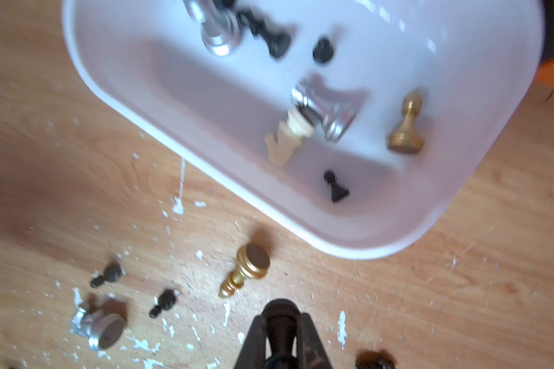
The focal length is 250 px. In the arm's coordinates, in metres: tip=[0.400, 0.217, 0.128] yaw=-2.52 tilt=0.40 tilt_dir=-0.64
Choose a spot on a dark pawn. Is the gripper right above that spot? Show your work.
Dark pawn: at (280, 340)
Where the gripper would land: (283, 328)
Offset right in the picture ≈ 0.000 m
Offset up in the picture ≈ 0.001 m
Picture right, in the arm's axes = (cos(yaw), sin(yaw)) = (cos(-2.52), sin(-2.52)) = (-0.813, -0.582)
Picture up, in the arm's axes = (-sin(yaw), cos(yaw)) = (0.582, -0.813)
Move = offset right × picture right + offset up × picture up = 0.000 × (-0.813, -0.582) + 0.001 × (0.582, -0.813) = (0.001, -0.001) m
Goal = tip + move = (0.400, 0.217) + (0.001, -0.001) = (0.401, 0.216) m
Length of the move = √(0.001² + (-0.001)²) = 0.001 m
Lined up (within 0.02 m)? 0.001 < 0.02, so yes
